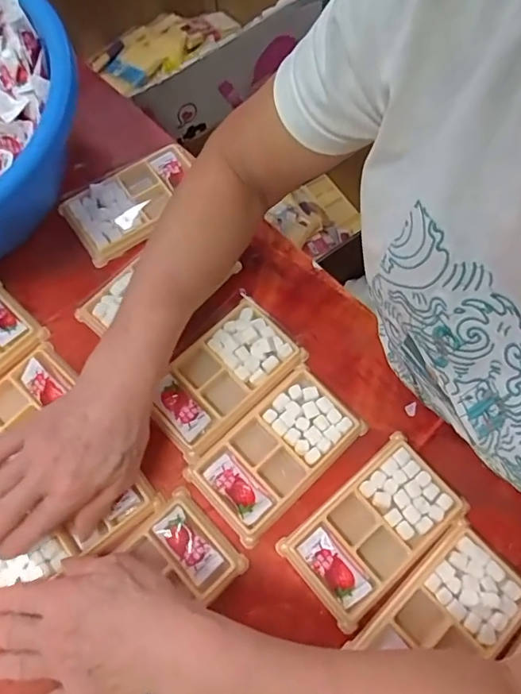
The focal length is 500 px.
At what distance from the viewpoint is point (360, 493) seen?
39.8 centimetres

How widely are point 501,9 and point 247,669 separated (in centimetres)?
34.6

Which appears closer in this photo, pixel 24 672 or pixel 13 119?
pixel 24 672

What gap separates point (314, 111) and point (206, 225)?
11.3 cm

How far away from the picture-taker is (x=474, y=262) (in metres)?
0.276

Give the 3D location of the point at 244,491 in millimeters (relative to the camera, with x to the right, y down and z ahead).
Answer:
(-13, 115, 396)

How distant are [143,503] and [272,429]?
119mm

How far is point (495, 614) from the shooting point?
368mm

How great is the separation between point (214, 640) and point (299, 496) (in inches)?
5.58

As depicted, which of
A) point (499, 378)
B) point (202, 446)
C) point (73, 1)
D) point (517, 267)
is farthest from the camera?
point (73, 1)

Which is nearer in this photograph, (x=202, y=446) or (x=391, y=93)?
(x=391, y=93)

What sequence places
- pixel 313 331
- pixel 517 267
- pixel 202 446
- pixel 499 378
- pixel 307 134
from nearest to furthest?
pixel 517 267
pixel 499 378
pixel 307 134
pixel 202 446
pixel 313 331

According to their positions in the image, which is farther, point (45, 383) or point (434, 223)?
point (45, 383)

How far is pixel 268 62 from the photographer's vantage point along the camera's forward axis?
802 mm

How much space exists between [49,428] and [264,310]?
205mm

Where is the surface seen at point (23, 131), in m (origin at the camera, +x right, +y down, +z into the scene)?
(-0.199, -0.181, 0.417)

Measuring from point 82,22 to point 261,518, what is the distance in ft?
3.181

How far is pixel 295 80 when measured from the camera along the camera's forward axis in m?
0.314

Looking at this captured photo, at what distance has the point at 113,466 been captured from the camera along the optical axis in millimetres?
357

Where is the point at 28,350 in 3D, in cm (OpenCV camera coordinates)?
(-20.5, 0.3, 44.0)

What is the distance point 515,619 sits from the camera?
1.212 ft

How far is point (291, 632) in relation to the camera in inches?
14.67

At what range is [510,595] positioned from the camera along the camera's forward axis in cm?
37.5
